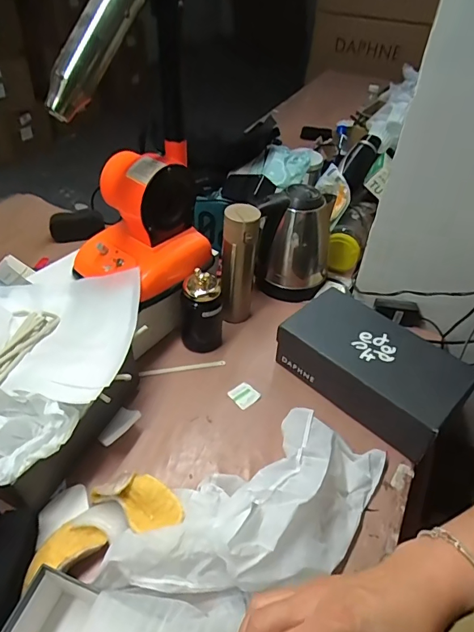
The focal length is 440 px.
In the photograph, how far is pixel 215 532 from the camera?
0.521 meters

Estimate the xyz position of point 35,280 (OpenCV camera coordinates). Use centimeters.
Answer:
(-35.9, -6.3, 78.2)

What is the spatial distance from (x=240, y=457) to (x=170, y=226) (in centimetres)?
40.6

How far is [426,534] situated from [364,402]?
41.6 centimetres

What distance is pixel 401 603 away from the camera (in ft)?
0.903

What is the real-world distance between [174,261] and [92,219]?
0.417 metres

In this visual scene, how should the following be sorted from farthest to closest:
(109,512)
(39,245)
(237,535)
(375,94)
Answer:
(375,94) > (39,245) > (109,512) > (237,535)

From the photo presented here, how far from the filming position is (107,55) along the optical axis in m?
0.540

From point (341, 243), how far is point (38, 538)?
78.6cm

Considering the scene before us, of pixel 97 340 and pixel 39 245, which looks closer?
pixel 97 340

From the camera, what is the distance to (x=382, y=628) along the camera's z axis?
0.259 meters

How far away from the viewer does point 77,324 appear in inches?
27.56

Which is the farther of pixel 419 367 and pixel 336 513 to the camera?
pixel 419 367

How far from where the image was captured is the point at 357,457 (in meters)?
0.657

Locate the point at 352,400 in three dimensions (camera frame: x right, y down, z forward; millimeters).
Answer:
(197, 144, 745)

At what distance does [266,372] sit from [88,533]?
38.7 centimetres

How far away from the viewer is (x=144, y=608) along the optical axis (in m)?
0.452

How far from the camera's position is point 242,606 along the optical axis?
1.713ft

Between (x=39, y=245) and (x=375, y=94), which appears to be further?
(x=375, y=94)

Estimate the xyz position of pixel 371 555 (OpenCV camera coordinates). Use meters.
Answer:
(0.178, 0.317, 0.580)

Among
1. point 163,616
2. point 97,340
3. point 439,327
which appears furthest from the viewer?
point 439,327

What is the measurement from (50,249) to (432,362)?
0.873 metres

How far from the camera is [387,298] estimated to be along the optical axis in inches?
34.68
